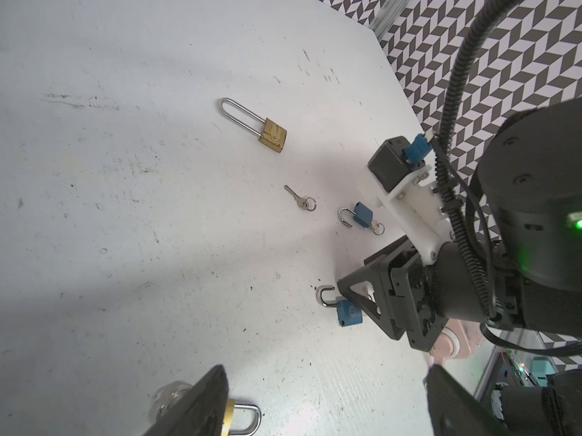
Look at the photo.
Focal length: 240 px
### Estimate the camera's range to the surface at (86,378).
Around 145 mm.

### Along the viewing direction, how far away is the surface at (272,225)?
Depth: 245 mm.

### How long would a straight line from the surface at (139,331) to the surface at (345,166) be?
Approximately 287 mm.

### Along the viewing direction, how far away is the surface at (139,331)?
Roughly 163 mm from the viewpoint.

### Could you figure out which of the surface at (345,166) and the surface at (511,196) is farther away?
Looks like the surface at (345,166).

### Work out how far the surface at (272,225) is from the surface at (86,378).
About 158 mm, straight-line.

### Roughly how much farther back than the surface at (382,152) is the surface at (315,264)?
The surface at (315,264) is farther by 69 mm.

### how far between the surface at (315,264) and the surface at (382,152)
Roughly 123 mm.

